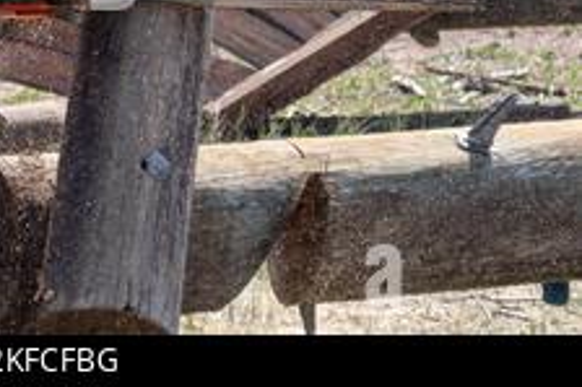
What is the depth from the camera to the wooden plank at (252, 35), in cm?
1556.9
